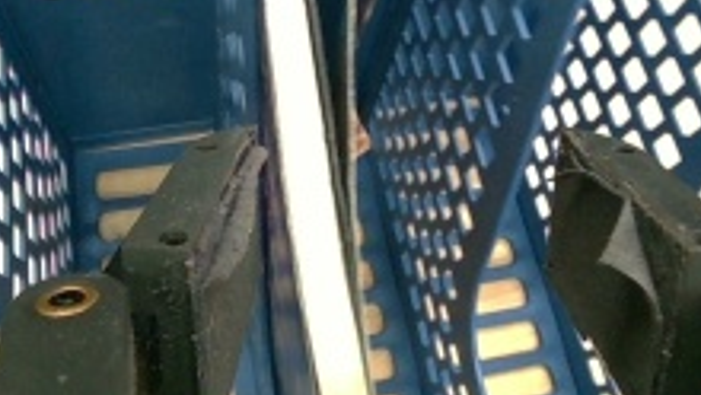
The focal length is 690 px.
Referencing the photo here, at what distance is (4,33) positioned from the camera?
262 millimetres

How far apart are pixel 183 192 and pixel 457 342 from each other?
0.229m

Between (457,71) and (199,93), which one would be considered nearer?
(457,71)

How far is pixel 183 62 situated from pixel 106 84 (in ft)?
0.128

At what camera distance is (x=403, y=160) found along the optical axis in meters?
0.338

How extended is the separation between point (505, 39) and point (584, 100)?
0.128 m

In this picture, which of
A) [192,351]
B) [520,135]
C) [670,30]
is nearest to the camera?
[192,351]

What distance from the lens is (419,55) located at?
29.4 centimetres

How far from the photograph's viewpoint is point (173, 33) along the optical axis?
0.306m

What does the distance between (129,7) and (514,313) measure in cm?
25.2

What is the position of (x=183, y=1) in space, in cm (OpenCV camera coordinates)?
(-7.0, -8.3, 28.6)

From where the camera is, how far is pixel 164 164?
1.271 feet

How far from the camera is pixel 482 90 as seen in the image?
0.779ft

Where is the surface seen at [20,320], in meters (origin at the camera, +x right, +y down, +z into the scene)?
(-0.032, 0.012, 0.067)

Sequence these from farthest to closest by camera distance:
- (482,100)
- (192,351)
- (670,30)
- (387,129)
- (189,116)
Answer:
1. (189,116)
2. (387,129)
3. (670,30)
4. (482,100)
5. (192,351)

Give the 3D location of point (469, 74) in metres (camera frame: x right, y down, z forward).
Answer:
(0.043, -0.044, 0.246)

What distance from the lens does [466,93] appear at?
255 mm

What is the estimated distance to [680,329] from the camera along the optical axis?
0.077 m

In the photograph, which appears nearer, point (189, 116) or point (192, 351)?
point (192, 351)

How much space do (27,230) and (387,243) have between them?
185 millimetres

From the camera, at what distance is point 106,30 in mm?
293

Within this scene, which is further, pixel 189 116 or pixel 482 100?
pixel 189 116

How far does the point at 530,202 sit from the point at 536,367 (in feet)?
0.295
